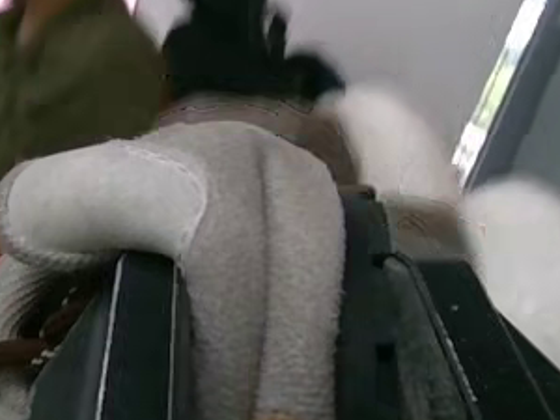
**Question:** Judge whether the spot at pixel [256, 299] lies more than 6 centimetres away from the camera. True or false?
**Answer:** true

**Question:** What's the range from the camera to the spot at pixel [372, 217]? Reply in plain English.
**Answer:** The camera is 9.6 centimetres from the spot at pixel [372, 217].

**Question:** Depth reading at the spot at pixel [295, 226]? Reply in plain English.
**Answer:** The depth is 8.6 centimetres.

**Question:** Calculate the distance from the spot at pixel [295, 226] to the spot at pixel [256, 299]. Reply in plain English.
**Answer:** Around 1.1 centimetres.

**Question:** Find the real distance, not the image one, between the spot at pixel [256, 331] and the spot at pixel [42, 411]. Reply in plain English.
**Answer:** Around 2.4 centimetres.

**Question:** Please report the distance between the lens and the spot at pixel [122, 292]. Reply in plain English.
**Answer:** 7.2 centimetres.

